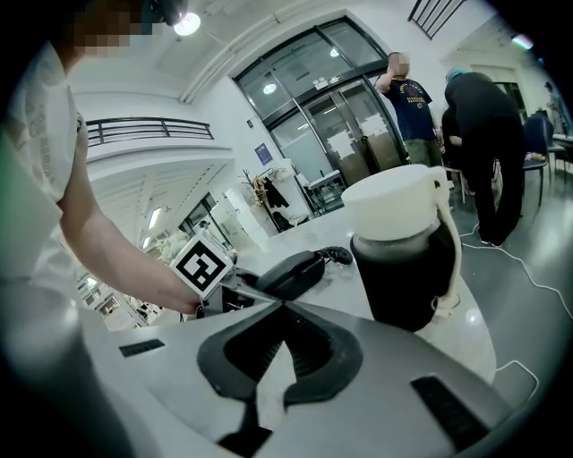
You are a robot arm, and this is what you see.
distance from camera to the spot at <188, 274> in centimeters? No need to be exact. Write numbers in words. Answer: Sixteen centimetres.
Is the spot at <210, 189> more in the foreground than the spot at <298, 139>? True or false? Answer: False.
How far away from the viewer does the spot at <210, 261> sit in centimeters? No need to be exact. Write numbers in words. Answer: Seventeen centimetres.
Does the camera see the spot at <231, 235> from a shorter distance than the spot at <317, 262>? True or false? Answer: False.
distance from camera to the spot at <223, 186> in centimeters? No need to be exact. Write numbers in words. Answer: Three hundred thirty-five centimetres.
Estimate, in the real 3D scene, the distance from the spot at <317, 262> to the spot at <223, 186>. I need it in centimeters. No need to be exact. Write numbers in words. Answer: Three hundred seventy-eight centimetres.
